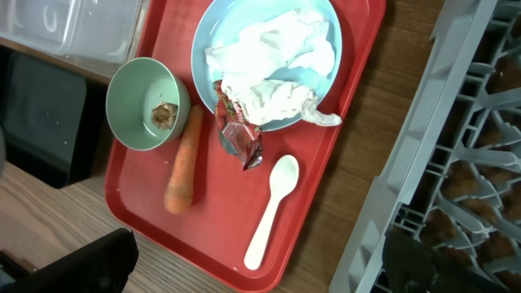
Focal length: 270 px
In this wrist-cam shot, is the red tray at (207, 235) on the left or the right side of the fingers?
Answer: left
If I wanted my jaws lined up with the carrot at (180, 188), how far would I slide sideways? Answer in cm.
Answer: left by 10.1
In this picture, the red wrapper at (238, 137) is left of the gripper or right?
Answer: left
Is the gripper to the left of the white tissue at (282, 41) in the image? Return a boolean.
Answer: true
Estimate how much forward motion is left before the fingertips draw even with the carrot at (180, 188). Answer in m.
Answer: 0.212
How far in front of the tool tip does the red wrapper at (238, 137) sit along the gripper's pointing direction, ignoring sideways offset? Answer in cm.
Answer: 20.9
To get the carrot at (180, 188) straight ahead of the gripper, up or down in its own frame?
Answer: down
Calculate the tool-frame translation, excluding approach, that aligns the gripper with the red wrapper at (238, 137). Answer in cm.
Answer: left by 2.4, then down by 4.7
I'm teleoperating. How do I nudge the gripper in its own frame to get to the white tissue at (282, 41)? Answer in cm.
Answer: right by 2.5, then up by 5.5, then forward by 23.2
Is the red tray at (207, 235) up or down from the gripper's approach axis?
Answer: down
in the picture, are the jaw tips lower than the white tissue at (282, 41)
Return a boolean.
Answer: true
